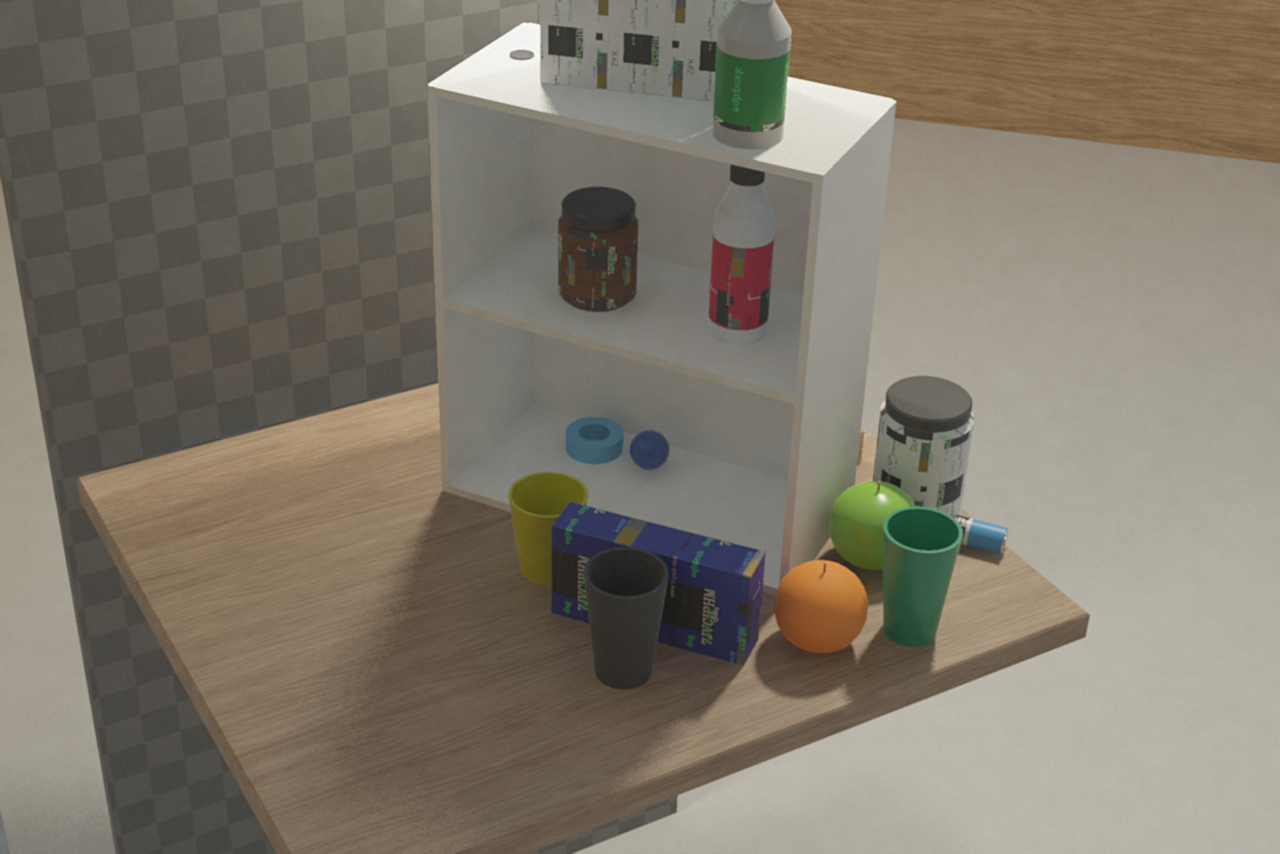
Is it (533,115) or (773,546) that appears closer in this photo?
(533,115)

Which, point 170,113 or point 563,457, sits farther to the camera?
point 563,457

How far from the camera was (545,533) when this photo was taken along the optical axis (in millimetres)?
1690

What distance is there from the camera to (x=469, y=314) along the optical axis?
1.729 metres

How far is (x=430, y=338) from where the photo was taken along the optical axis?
6.749 feet

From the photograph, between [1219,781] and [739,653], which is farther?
[1219,781]

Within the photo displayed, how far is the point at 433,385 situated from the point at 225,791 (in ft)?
1.909

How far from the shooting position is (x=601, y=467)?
1.880 meters

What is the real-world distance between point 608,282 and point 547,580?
0.276 m

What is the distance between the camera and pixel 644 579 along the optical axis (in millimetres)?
1610

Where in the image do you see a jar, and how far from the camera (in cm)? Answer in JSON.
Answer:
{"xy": [597, 249], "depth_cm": 168.0}

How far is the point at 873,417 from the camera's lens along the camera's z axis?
3568 millimetres

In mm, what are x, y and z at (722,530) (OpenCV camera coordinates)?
(78, 98, 1796)

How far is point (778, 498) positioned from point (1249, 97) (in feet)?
10.176

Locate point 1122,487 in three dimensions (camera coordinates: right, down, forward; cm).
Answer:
(86.3, 10.8, 339.4)

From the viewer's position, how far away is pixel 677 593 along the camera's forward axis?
64.11 inches

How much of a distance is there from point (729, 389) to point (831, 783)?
1.059m

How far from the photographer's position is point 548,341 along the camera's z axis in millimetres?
1923
